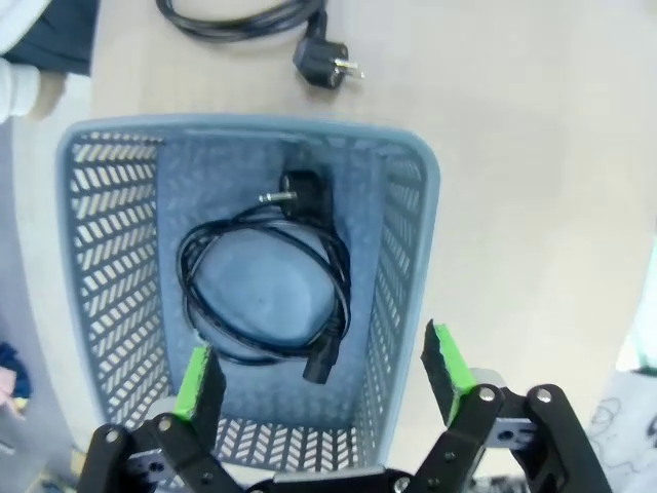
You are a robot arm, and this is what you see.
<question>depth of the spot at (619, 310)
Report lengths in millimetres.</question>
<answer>325 millimetres</answer>
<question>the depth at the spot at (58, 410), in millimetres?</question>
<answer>1630 millimetres</answer>
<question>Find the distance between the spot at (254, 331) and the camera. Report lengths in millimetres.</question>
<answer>345 millimetres</answer>
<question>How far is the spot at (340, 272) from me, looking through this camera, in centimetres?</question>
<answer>31.0 centimetres</answer>
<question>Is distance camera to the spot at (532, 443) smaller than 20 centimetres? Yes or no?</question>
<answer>yes</answer>
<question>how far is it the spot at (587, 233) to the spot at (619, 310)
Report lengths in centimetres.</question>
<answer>11.3 centimetres</answer>
